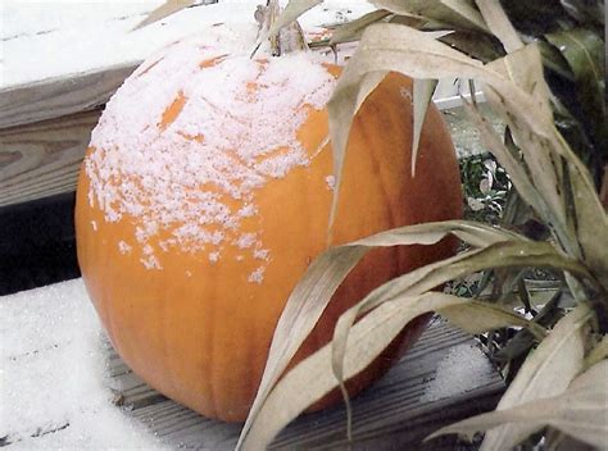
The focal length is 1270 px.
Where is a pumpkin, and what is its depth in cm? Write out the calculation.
Location: (241, 213)
Endpoints: (99, 309), (411, 98)
Apparent span = √((411 - 99)² + (309 - 98)²) = 377 px
Actual span ≈ 31.4 cm
Distance from the camera = focal length × actual span / apparent span = 1270 × 31.4 / 377 = 105.8 cm
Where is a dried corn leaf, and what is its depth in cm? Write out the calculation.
Location: (448, 273)
Endpoints: (337, 322), (548, 245)
Apparent span = √((548 - 337)² + (322 - 245)²) = 225 px
Actual span ≈ 16.6 cm
Distance from the camera = focal length × actual span / apparent span = 1270 × 16.6 / 225 = 93.7 cm
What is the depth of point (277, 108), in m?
1.050
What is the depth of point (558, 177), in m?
0.941
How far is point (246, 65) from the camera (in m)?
1.079
